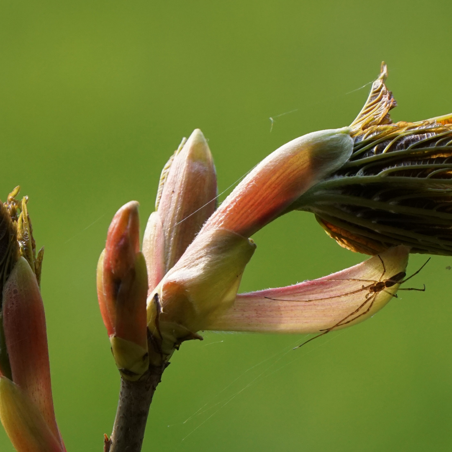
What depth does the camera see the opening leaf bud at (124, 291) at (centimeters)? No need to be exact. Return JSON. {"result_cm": 16}
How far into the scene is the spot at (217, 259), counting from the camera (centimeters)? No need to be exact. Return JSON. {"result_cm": 16}
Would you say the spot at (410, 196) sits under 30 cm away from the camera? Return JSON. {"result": true}
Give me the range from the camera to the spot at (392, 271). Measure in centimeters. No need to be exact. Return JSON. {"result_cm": 18}
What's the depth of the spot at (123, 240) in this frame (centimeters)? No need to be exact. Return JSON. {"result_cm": 15}
